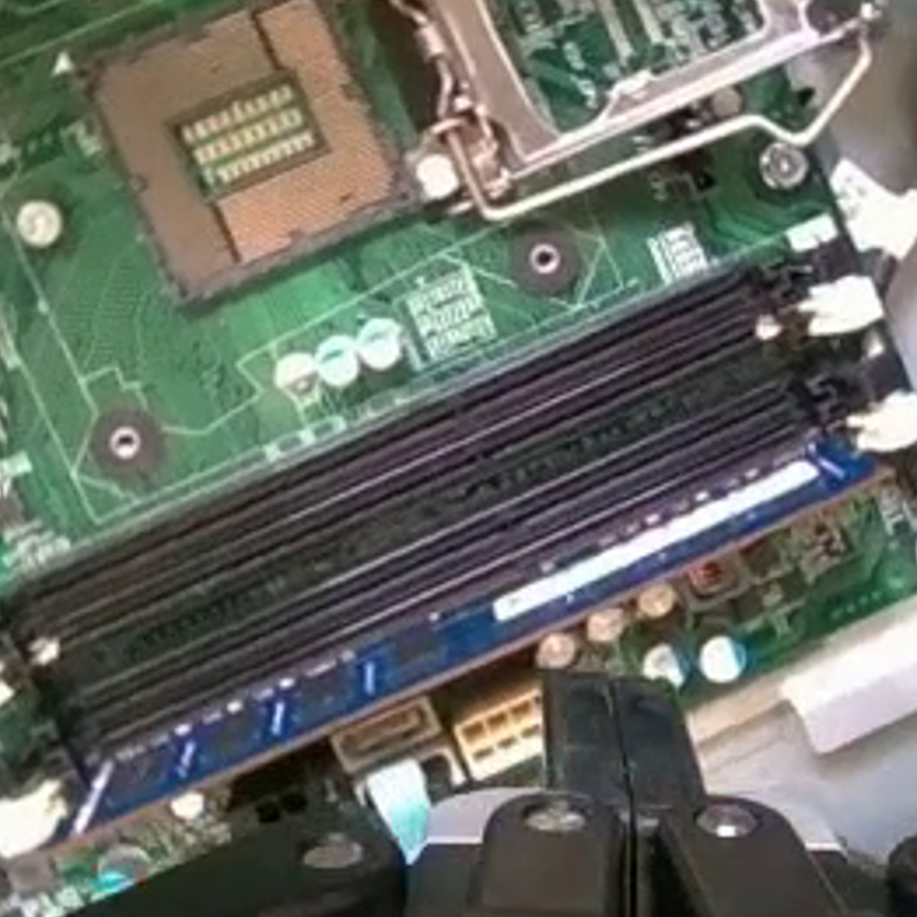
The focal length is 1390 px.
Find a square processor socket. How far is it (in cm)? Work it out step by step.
Position in the image: (246, 138)
Edges: (197, 26), (298, 253)
Span in pixels = sqrt((298 - 197)**2 + (253 - 26)**2) = 248 px
Physical span ~ 4.0 cm
Depth = focal length * physical span / span in pixels = 1390 * 4.0 / 248 = 22.4 cm
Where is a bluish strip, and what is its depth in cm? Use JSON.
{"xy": [446, 656], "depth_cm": 20.7}
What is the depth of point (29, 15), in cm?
22.1
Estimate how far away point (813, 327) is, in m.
0.224
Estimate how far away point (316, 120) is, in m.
0.224
